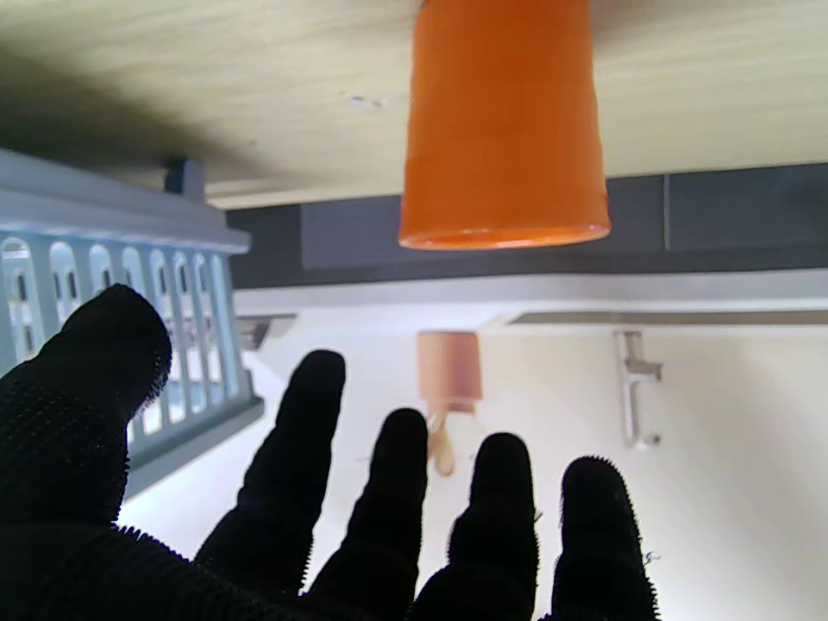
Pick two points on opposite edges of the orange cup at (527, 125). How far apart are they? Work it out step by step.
Actual span ≈ 5.8 cm
Opposite edges: (407, 125), (599, 125)
Span in the image = 599 - 407 = 192 px
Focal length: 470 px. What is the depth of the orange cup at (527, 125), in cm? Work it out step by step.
Distance = focal length * actual span / span in the image = 470 * 5.8 / 192 = 14.2 cm
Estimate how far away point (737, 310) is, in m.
0.424
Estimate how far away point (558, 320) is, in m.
0.460
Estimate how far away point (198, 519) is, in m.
0.625
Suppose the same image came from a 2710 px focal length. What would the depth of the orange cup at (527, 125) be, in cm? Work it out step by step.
Distance = focal length * actual span / span in the image = 2710 * 5.8 / 192 = 81.9 cm
